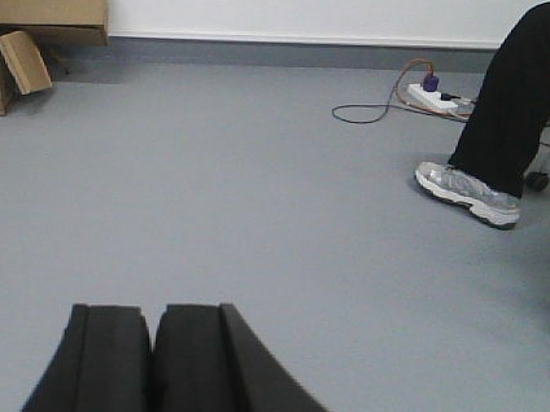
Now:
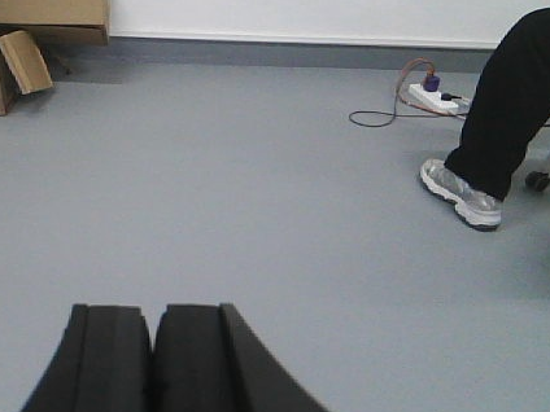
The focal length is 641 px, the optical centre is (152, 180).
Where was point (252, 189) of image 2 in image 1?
[251, 189]
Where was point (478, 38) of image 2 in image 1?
[476, 37]
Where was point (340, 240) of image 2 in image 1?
[339, 240]
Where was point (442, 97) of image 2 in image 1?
[442, 97]
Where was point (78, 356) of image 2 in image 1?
on the gripper
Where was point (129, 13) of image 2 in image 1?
[128, 13]
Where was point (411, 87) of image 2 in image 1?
[411, 87]
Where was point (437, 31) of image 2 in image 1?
[436, 31]
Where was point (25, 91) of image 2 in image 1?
[24, 91]
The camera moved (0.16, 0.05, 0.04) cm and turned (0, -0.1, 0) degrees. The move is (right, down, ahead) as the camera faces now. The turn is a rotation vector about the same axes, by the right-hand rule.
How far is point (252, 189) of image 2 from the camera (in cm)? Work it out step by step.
In image 1: (251, 189)
Lens distortion: small
Corrected for the turn = (251, 189) rotated by (0, 0.1, 0) degrees = (252, 189)
Parallax in x = 252 - 252 = 0 px, too small to triangulate
Depth by eye ~ 188.8 cm
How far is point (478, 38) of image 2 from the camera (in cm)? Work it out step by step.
In image 1: (476, 37)
Lens distortion: small
Corrected for the turn = (476, 37) rotated by (0, 0.1, 0) degrees = (477, 37)
Parallax in x = 477 - 478 = -1 px, too small to triangulate
Depth by eye ~ 261.8 cm
